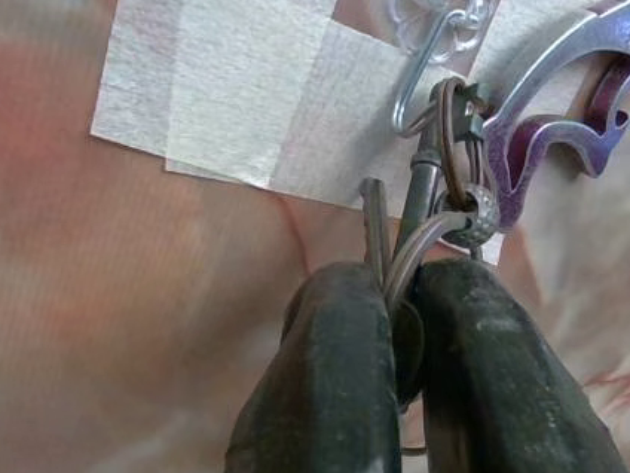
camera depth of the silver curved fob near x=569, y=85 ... 0.139 m
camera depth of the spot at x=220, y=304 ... 0.128 m
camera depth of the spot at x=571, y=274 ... 0.175 m
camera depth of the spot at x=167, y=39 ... 0.099 m
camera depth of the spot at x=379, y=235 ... 0.119 m
